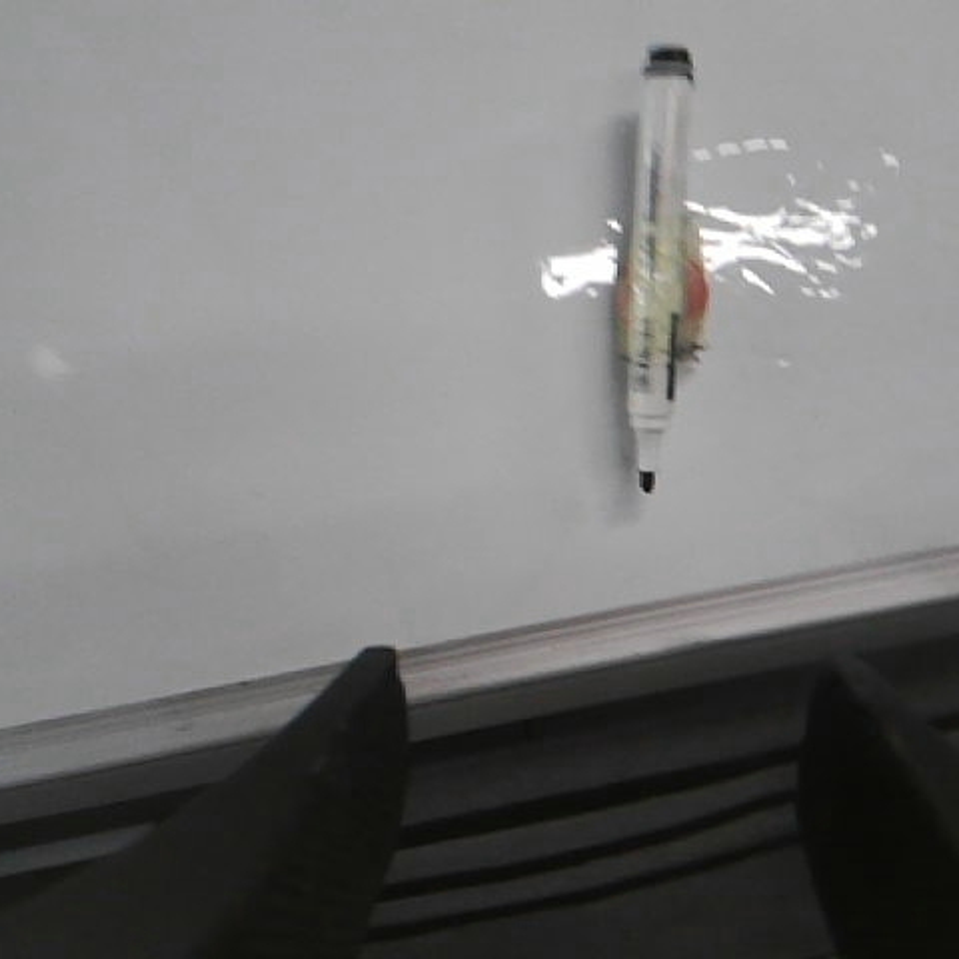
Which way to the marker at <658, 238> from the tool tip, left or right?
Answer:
right
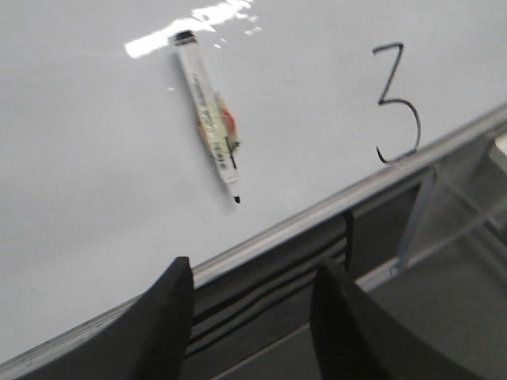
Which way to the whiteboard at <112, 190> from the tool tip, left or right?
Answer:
left
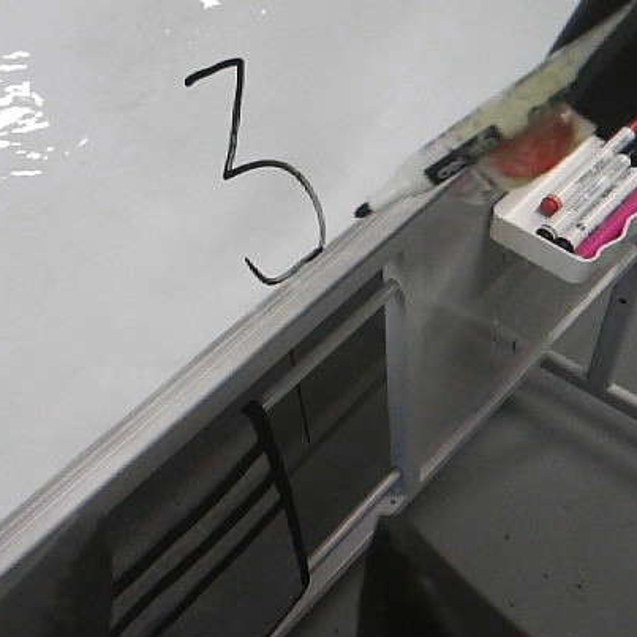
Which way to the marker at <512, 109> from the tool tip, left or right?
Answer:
right
